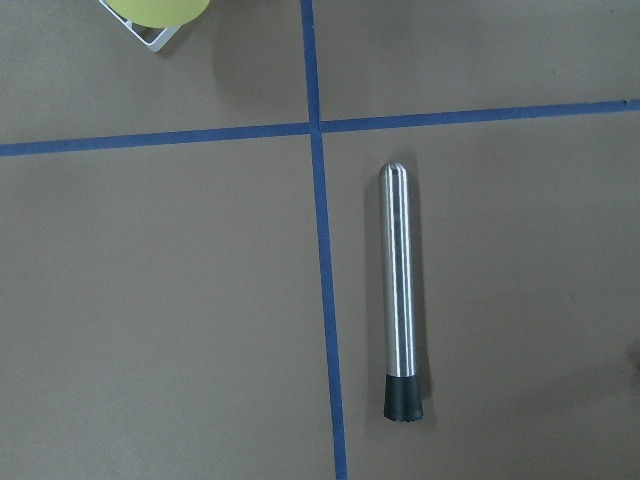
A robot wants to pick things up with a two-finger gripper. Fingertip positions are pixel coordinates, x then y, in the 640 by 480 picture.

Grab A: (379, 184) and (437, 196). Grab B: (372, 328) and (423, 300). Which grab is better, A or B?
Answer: B

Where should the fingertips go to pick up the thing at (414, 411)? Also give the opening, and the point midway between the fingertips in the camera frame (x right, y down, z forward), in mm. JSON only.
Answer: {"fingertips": [[369, 289], [424, 288]], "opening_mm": 46, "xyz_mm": [64, 39, 392]}

